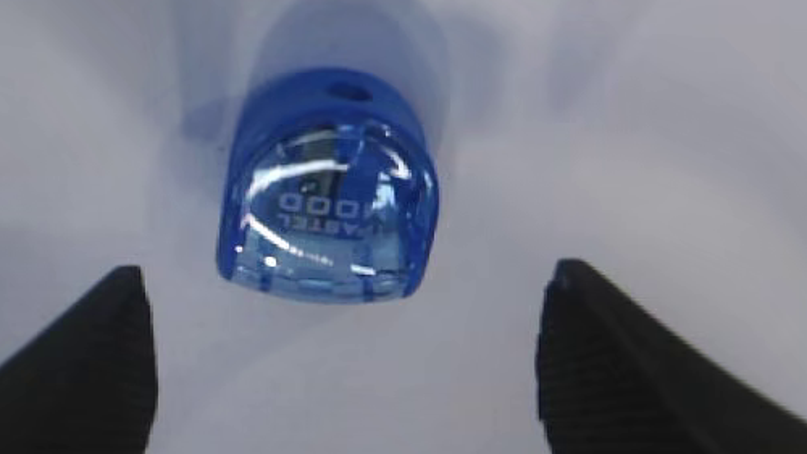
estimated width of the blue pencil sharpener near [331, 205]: 1.4in
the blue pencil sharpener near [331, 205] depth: 5.1in
